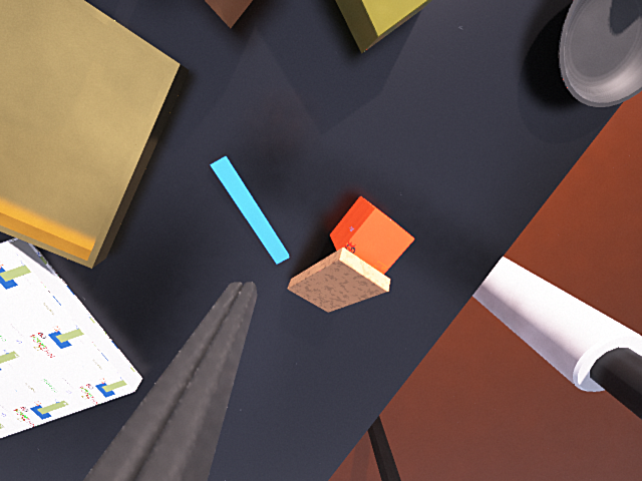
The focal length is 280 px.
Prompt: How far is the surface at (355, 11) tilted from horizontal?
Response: 90°

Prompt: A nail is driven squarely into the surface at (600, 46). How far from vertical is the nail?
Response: 0°

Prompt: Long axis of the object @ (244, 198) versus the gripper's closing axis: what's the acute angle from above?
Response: 64°

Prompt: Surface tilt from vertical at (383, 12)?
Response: 90°

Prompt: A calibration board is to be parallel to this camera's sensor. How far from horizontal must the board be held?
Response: 23°

